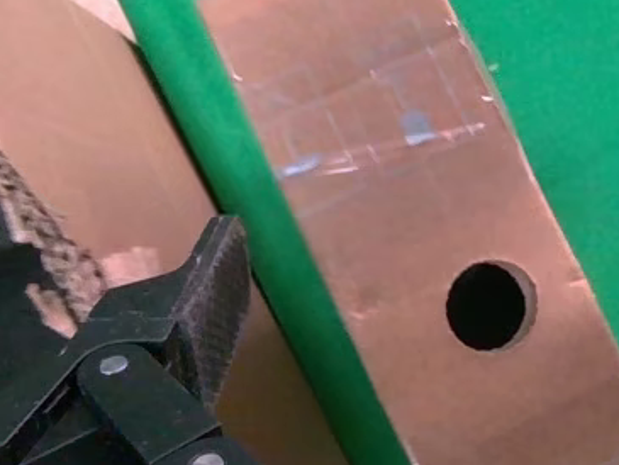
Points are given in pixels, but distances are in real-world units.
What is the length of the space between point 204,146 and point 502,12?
7.19 inches

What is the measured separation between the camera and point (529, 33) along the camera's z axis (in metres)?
0.391

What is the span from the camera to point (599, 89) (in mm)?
387

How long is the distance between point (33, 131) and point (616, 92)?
0.965ft

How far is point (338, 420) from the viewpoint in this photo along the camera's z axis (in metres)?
0.428

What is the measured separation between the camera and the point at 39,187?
0.228 metres

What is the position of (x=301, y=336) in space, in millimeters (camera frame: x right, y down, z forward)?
(-3, 59, 429)

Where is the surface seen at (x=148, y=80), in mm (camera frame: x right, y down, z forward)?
(-88, -86, 432)

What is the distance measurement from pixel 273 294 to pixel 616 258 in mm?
194

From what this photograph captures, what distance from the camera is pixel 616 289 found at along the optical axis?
0.391 m

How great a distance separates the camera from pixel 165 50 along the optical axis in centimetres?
43.1

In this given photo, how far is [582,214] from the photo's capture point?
1.286ft

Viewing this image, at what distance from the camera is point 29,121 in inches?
9.83

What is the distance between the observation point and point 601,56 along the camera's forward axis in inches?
15.22

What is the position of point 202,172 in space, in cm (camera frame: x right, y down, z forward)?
(-5.8, -3.4, 43.0)
